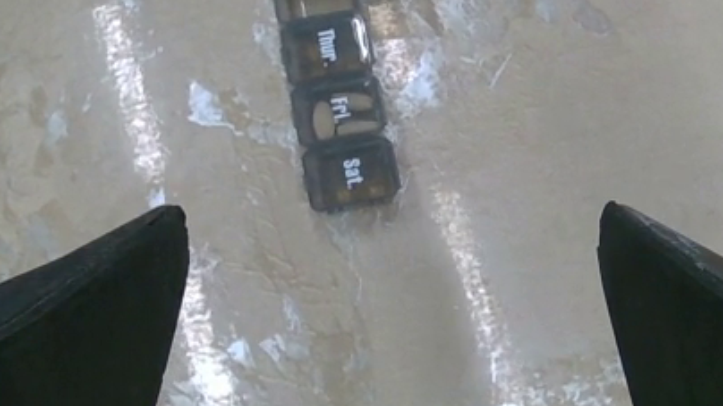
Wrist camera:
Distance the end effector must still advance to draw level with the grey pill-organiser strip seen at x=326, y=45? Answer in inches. Around 5.8 inches forward.
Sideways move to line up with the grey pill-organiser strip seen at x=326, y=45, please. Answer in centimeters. It's 3.1 centimeters to the left.
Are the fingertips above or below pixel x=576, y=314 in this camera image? The fingertips appear above pixel x=576, y=314 in the camera image.
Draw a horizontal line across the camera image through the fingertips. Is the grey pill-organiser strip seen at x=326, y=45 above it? Yes.
